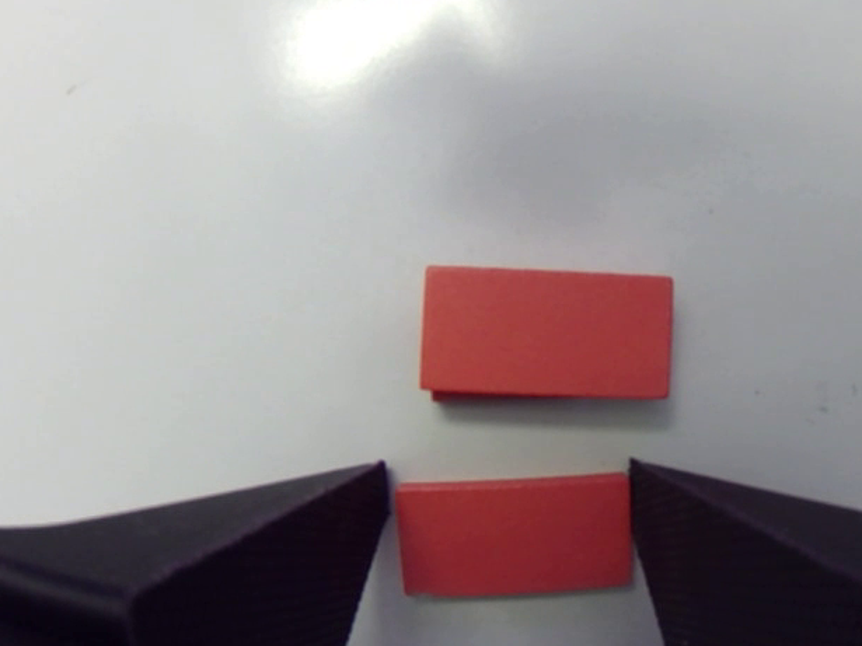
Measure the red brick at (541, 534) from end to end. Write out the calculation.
Physical span ≈ 4.3 cm
Endpoints: (398, 541), (629, 531)
Span in the image = √((629 − 398)² + (541 − 531)²) = 231 px
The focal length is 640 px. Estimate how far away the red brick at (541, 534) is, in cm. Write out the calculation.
Depth = focal length × physical span ÷ span in the image = 640 × 4.3 ÷ 231 = 11.9 cm
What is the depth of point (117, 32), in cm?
12.0
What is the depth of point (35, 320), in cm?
11.6
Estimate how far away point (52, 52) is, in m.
0.12
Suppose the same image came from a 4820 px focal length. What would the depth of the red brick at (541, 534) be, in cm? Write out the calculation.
Depth = focal length × physical span ÷ span in the image = 4820 × 4.3 ÷ 231 = 89.7 cm
